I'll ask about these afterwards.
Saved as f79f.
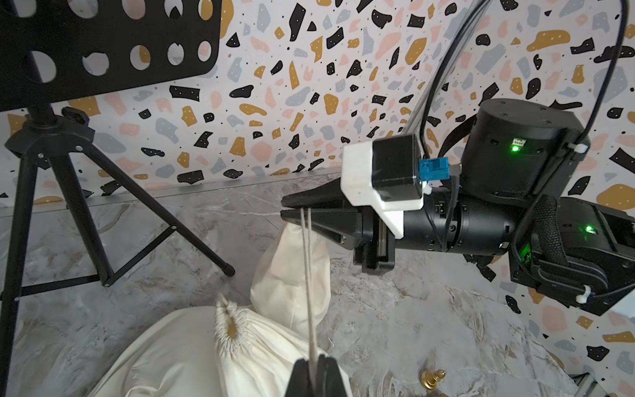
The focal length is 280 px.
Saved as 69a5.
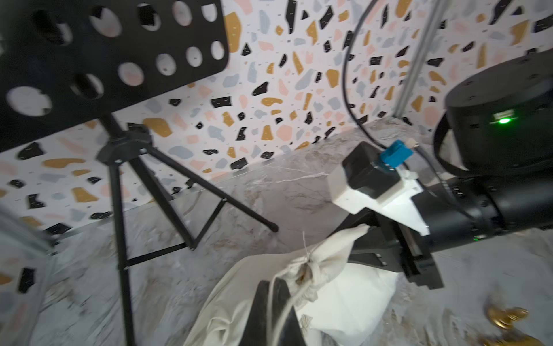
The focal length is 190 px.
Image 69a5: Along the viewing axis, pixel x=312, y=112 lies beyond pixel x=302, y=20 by 168 millimeters.
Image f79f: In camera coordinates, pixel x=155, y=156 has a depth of 579 millimeters.
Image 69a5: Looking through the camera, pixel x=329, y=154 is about 627 millimeters away.
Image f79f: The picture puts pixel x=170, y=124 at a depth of 554 millimeters.
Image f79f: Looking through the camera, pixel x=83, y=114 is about 310 millimeters away.
